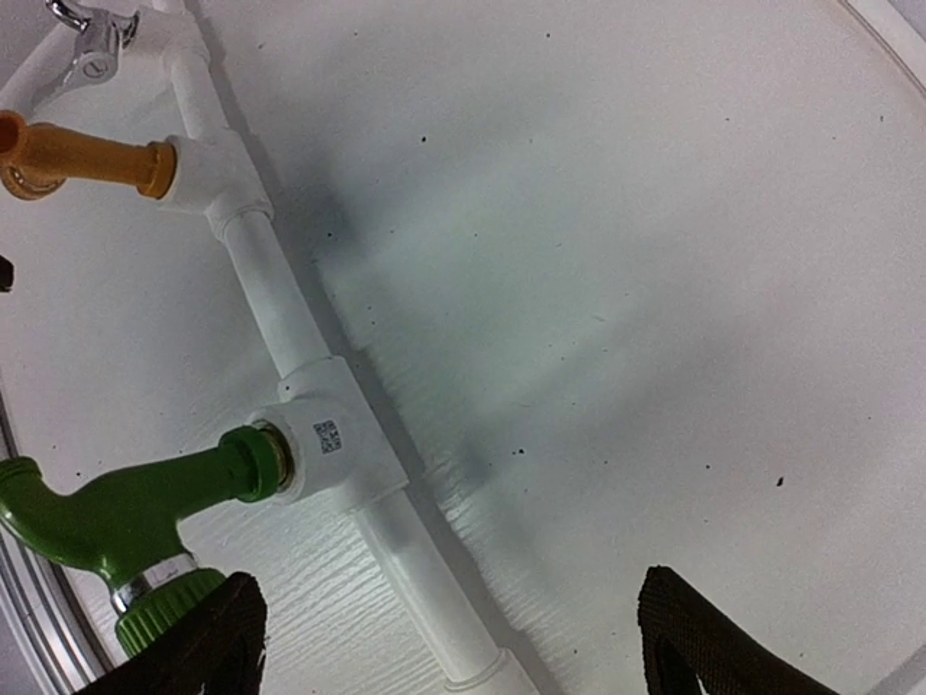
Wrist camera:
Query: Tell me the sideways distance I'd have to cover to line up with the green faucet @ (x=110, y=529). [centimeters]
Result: My estimate is 9.4 cm to the left.
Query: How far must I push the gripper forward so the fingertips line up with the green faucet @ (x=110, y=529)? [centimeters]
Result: I'd say 1.3 cm.
